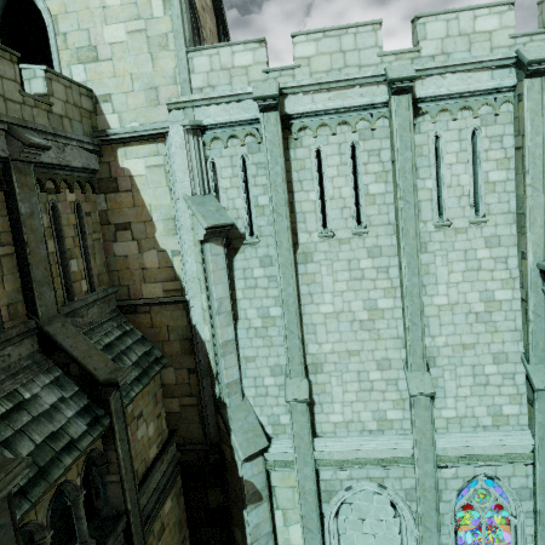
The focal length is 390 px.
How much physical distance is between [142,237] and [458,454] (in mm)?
10958

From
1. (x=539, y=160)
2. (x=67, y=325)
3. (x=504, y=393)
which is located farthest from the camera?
(x=504, y=393)

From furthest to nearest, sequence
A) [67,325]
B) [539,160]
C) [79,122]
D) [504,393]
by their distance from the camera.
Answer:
[504,393]
[79,122]
[539,160]
[67,325]

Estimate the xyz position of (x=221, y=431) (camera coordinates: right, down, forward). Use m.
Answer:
(-1.51, 4.70, 11.79)

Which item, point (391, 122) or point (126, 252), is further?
point (126, 252)

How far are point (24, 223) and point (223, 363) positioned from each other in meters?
6.06

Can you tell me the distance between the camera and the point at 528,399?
1074 cm

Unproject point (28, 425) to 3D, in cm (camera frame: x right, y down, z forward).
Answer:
(-440, 275, 725)

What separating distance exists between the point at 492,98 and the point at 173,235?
9447 millimetres

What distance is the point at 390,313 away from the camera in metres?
11.1

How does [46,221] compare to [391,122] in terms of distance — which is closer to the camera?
[46,221]

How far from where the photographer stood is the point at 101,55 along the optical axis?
10.6 m

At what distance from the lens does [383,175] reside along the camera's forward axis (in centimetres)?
1053

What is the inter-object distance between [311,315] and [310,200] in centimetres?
333

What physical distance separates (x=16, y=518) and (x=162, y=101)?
31.7 ft

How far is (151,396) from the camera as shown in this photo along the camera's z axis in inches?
439

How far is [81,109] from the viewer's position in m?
10.3

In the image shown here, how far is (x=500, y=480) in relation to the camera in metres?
11.2

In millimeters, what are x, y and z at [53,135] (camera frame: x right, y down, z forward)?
(-5082, -3216, 9012)

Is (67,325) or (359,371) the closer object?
(67,325)

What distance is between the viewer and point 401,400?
37.1 ft

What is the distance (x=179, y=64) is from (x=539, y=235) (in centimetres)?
1058

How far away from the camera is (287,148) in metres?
10.7
